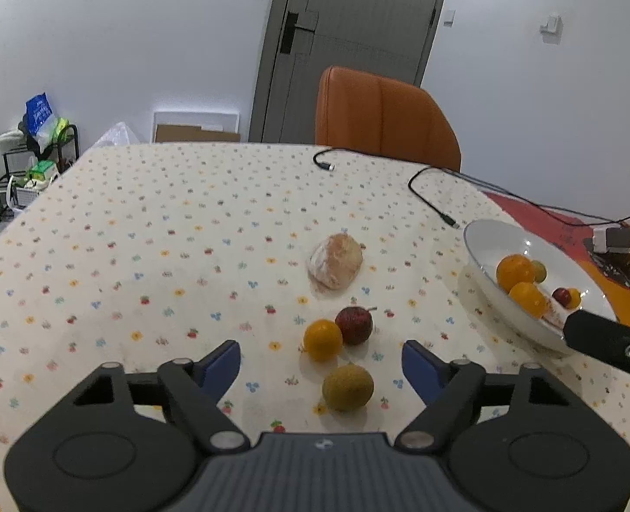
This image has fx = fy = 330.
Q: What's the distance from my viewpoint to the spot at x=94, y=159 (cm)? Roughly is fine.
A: 38 cm.
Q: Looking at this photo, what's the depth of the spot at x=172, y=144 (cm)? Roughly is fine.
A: It's 46 cm away.
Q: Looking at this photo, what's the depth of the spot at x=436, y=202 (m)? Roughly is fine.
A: The camera is 0.44 m from the spot at x=436, y=202.
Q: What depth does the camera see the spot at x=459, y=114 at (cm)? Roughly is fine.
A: 132 cm from the camera.
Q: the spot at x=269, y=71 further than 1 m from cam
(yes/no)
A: Yes.
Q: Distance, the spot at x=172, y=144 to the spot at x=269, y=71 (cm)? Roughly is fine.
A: About 123 cm.
